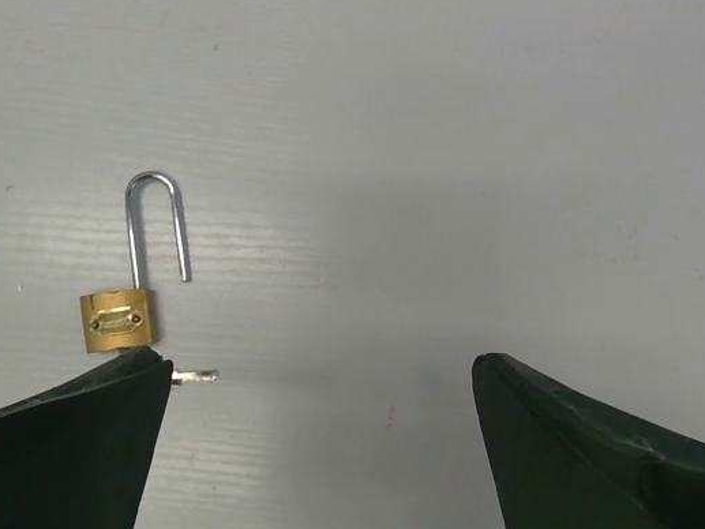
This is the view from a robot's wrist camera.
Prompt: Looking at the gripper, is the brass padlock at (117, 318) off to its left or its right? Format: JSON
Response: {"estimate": "left"}

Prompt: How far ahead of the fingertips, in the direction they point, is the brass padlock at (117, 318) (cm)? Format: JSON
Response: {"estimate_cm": 6.2}

